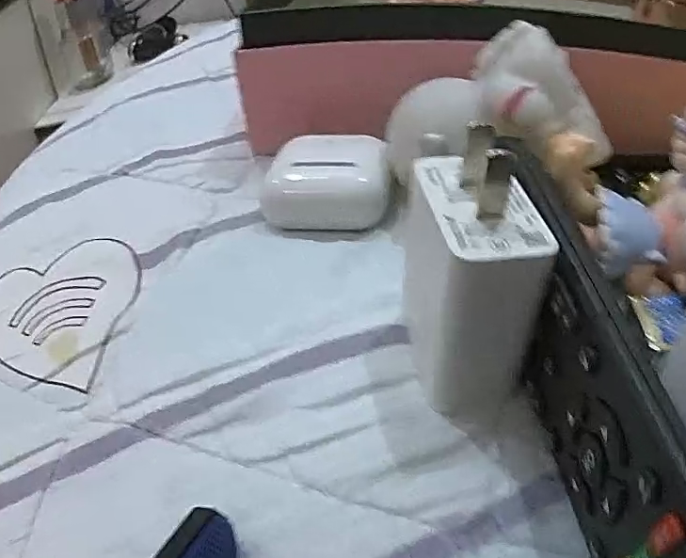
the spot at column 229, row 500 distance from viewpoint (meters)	0.12
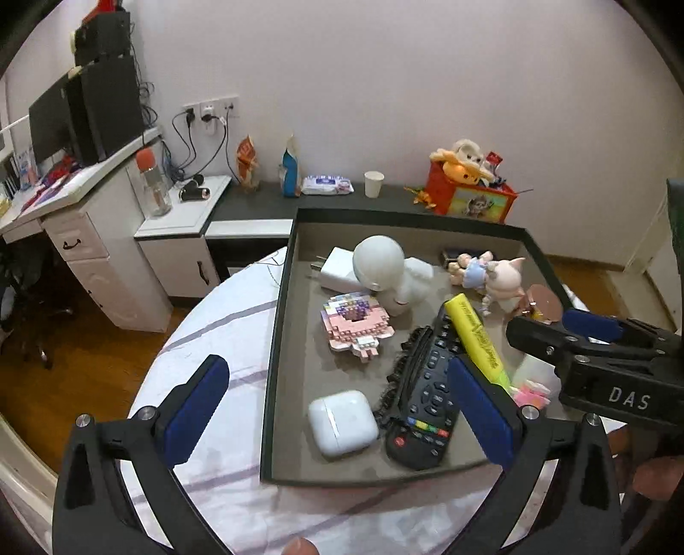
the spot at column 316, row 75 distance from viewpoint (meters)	0.73
